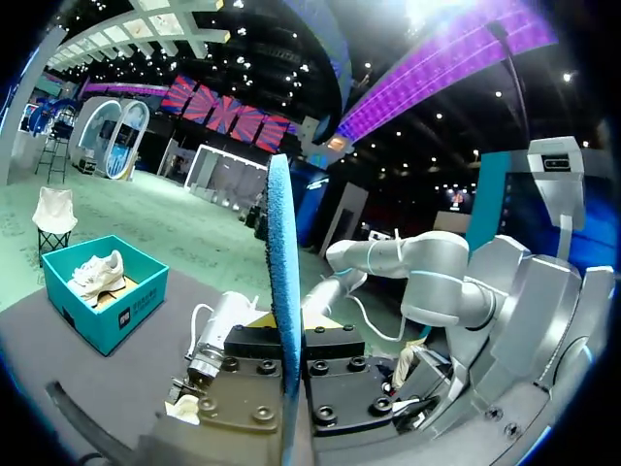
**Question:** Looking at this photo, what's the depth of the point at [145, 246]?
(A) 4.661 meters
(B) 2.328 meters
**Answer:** (B)

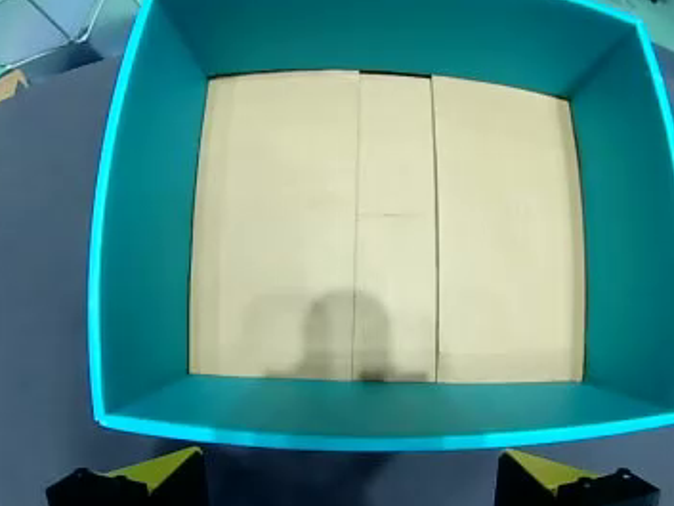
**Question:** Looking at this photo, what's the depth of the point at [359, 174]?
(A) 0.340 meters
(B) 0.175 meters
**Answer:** (A)

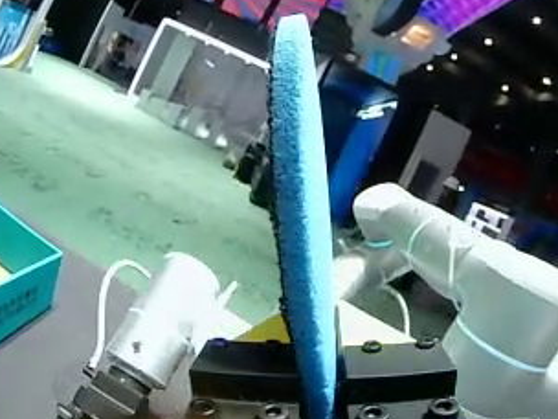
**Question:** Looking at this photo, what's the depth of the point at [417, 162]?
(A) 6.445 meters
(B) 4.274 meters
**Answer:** (A)

